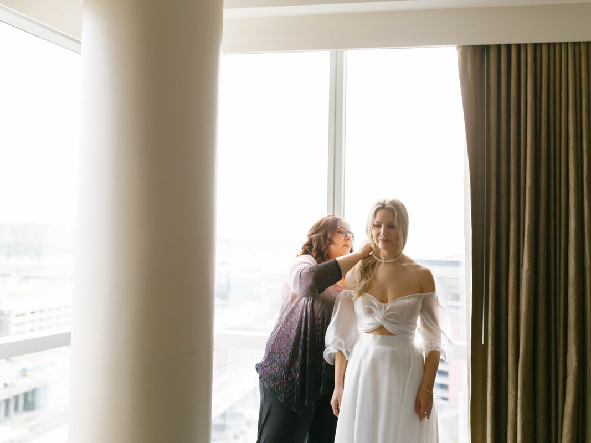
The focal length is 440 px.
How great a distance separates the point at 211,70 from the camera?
1.71m

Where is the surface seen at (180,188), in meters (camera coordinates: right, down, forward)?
(-0.41, -0.12, 1.60)

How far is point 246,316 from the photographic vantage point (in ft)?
9.14

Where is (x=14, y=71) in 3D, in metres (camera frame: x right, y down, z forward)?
(-1.41, -0.75, 2.22)

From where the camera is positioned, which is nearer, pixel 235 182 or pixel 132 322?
pixel 132 322

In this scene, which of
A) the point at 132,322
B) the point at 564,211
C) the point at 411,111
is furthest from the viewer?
the point at 411,111

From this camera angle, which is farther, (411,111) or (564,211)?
(411,111)

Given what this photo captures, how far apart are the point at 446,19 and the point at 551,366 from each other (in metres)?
1.90

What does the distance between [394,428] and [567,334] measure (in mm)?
1037

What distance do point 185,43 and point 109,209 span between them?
663mm

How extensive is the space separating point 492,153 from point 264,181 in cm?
134

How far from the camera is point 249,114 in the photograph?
9.32 ft

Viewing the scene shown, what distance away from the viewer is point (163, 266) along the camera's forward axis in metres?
1.57

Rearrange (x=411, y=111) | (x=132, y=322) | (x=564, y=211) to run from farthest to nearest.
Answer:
1. (x=411, y=111)
2. (x=564, y=211)
3. (x=132, y=322)

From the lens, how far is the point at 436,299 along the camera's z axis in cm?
201

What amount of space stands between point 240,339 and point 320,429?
768 mm

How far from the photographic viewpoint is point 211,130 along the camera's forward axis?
1.71 metres

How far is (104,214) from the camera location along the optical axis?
1.56m

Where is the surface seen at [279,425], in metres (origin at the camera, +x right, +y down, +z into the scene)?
(-0.07, 0.97, 2.09)

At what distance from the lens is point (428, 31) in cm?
244

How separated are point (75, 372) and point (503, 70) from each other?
8.00 ft

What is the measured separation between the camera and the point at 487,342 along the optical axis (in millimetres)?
2292
